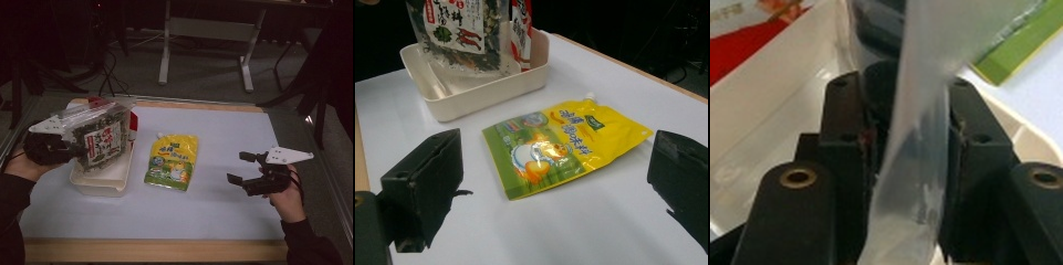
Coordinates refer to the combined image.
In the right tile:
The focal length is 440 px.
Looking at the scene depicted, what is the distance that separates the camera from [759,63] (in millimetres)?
238

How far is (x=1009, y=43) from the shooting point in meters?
0.303

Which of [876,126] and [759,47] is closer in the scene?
[876,126]

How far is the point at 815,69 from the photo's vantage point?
0.954 ft

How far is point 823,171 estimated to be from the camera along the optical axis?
7.6cm

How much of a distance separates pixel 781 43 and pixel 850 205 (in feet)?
0.595

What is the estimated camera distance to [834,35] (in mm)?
283

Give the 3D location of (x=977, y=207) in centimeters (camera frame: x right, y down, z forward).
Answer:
(1.6, 1.3, 8.3)

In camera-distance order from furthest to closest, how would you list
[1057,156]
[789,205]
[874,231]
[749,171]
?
[749,171], [1057,156], [874,231], [789,205]

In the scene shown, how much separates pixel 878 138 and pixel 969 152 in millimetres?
21

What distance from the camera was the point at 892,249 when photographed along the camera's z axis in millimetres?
90

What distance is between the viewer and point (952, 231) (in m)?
0.085

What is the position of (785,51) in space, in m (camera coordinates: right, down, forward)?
(-0.059, -0.047, 0.251)

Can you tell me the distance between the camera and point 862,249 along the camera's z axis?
3.37 inches

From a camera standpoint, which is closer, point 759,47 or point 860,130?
point 860,130

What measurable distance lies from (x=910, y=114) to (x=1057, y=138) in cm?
23.9
